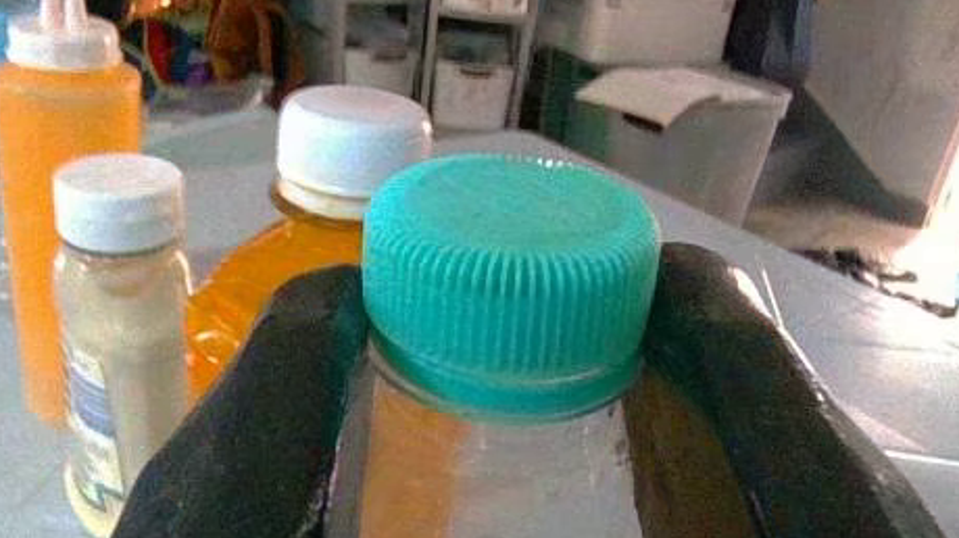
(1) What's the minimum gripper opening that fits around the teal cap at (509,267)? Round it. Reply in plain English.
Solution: The physical width of the teal cap at (509,267) comes out to 3 cm.
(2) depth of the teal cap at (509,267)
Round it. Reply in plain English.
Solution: The teal cap at (509,267) appears at a camera distance of 8 cm.
